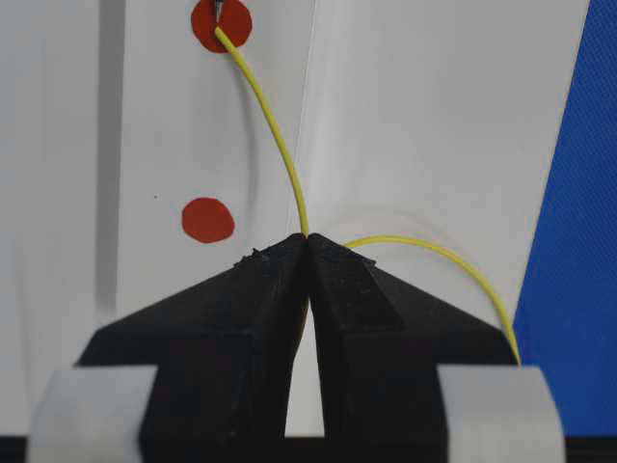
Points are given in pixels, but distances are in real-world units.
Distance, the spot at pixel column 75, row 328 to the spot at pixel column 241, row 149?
roughly 10 cm

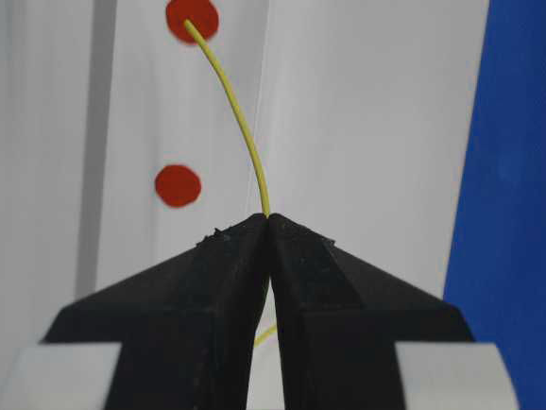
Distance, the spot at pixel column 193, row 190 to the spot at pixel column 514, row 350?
roughly 16 cm

